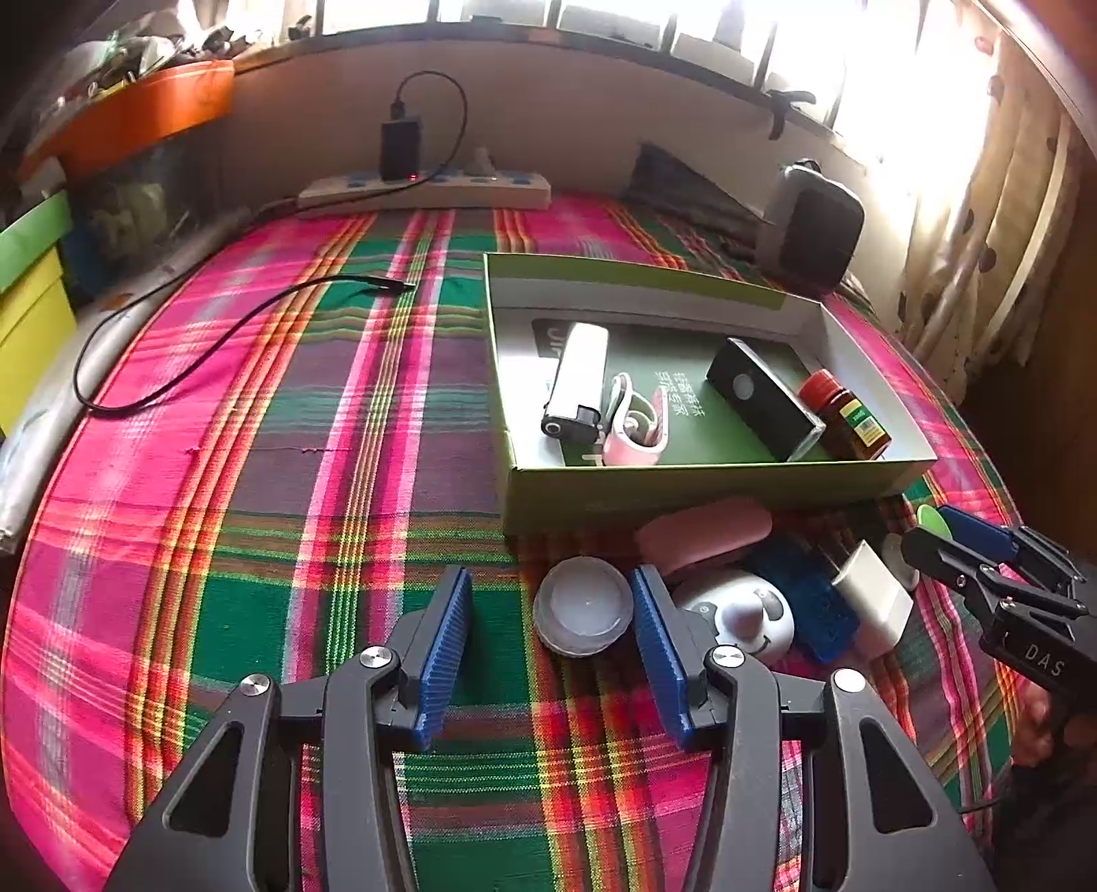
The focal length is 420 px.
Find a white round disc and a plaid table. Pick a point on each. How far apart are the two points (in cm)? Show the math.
White round disc: at (583, 606), depth ~ 11.4 cm
Plaid table: at (287, 481), depth ~ 13.9 cm
Gap in the image plane ~ 11.4 cm
Depth gap = 13.9 - 11.4 = 2.5 cm
Total distance = sqrt(gap in the image plane**2 + depth gap**2) = sqrt(11.4**2 + 2.5**2) = 11.7 cm
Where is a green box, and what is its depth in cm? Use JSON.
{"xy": [687, 481], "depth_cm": 12.7}
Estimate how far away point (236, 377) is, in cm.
16.9
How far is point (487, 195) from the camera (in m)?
0.348
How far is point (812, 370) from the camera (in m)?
0.248
